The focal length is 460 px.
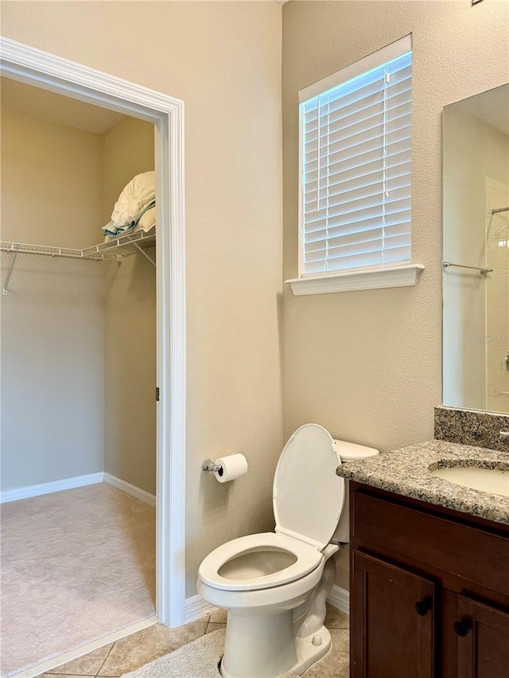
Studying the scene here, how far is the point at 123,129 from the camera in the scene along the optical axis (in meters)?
3.51

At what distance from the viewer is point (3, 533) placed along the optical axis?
281 centimetres

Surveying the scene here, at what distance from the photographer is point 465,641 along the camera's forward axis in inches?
43.4

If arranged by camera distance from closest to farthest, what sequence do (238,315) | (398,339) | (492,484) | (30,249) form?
(492,484)
(398,339)
(238,315)
(30,249)

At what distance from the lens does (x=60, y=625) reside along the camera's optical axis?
1937 millimetres

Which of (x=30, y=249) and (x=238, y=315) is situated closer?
(x=238, y=315)

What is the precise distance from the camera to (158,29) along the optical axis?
6.13ft

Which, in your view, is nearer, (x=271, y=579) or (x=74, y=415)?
(x=271, y=579)

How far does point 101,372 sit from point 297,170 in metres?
2.41

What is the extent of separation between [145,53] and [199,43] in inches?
11.4

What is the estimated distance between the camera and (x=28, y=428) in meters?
3.43

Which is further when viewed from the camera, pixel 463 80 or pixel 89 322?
pixel 89 322

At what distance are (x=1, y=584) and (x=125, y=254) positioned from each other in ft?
7.32

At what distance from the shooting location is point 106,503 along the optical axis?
3.30 metres

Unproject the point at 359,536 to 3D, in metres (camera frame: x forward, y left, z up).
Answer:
(1.34, -0.30, -0.58)

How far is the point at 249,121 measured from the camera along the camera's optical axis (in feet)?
7.18

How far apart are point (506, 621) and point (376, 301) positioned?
118cm

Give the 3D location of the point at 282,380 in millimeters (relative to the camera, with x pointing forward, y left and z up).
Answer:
(2355, -144, -211)

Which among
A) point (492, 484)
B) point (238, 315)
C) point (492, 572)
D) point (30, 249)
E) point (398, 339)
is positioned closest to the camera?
point (492, 572)

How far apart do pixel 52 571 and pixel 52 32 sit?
242 centimetres

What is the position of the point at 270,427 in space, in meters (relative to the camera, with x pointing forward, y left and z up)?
(2.31, -0.08, -0.44)

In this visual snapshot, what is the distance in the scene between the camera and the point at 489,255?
5.17 feet

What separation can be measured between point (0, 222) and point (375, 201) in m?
2.74
